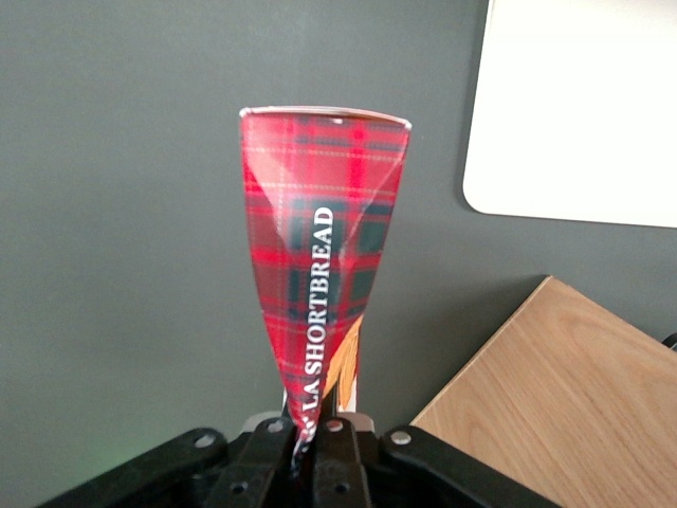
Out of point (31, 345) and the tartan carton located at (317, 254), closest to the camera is the tartan carton located at (317, 254).
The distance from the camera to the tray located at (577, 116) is 0.473 m.
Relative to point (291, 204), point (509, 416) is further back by 0.333 m.
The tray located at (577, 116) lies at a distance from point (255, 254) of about 0.498 m.
